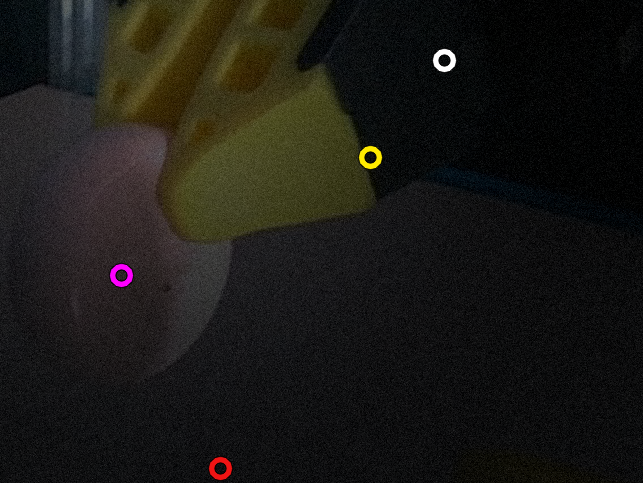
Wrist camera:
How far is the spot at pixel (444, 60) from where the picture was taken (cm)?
Approx. 16.9 cm.
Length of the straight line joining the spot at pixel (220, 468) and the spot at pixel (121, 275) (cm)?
Approx. 24.0 cm.
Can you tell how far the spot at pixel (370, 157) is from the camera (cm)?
Approx. 16.3 cm.
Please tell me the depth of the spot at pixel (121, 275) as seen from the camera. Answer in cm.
Approx. 15.3 cm.
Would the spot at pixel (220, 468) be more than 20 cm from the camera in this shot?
Yes.
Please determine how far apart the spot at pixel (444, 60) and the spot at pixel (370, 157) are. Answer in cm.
Approx. 2.4 cm.
